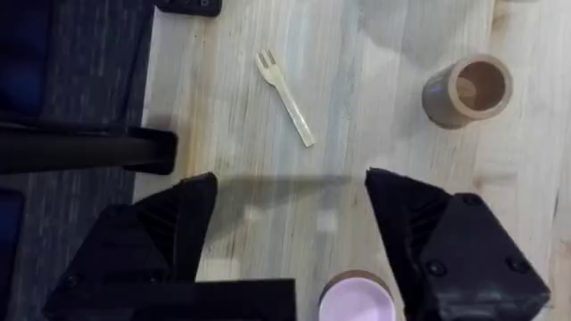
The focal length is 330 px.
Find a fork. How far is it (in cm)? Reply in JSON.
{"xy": [268, 67], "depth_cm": 34.6}
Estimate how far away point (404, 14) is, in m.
0.344
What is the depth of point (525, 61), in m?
0.343
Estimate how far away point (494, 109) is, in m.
0.288
